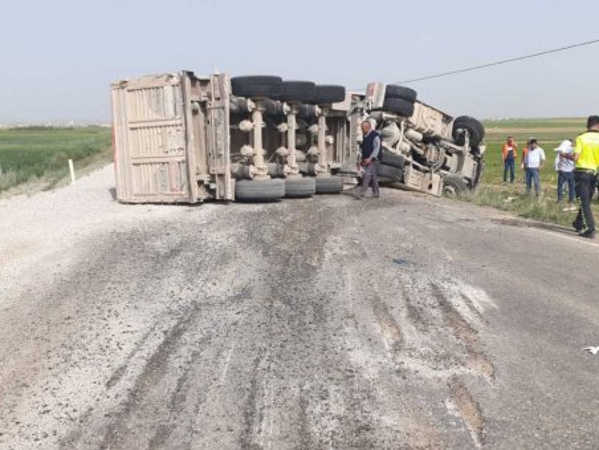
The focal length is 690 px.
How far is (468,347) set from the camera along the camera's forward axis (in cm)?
571

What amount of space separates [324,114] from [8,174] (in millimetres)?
17952

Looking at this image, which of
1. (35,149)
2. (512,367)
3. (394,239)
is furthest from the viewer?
(35,149)

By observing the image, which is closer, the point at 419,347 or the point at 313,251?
the point at 419,347

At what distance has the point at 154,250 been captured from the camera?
8588mm

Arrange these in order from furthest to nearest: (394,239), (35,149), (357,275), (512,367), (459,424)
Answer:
(35,149) → (394,239) → (357,275) → (512,367) → (459,424)

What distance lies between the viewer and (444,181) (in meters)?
16.3

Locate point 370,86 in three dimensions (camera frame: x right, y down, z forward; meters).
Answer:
(1.53, -2.99, 15.11)

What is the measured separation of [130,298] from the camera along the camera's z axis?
6853mm

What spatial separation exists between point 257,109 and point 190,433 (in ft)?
26.7

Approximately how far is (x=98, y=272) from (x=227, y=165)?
4.27 metres

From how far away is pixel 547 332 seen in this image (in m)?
6.13

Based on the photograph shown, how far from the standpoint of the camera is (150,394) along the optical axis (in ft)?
16.0

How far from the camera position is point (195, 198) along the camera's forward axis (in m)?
11.6

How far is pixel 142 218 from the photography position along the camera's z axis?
10575 millimetres

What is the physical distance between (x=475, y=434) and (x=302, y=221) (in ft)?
20.5

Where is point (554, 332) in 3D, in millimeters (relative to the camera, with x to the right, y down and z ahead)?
(2222, 936, 6140)

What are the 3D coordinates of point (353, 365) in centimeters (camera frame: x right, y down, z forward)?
(41, 107, 530)

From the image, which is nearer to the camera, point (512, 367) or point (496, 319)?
point (512, 367)

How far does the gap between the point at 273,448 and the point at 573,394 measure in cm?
221

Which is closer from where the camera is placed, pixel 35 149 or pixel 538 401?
pixel 538 401

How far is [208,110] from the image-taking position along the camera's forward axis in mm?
11585

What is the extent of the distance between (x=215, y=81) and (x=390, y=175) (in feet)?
15.7
